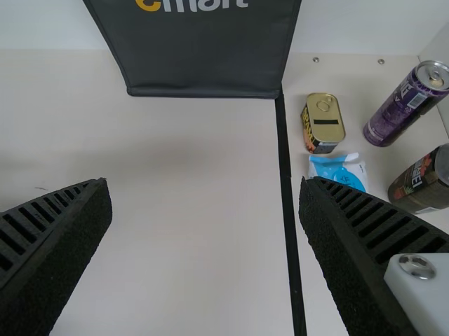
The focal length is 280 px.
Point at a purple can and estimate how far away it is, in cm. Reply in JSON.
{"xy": [424, 87], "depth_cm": 37.2}
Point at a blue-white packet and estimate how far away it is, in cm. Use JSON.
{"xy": [346, 169], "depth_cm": 42.2}
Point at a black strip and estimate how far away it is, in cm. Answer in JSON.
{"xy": [283, 138], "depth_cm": 50.6}
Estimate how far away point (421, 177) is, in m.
0.376
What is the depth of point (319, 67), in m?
0.581
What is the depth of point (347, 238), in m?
0.077
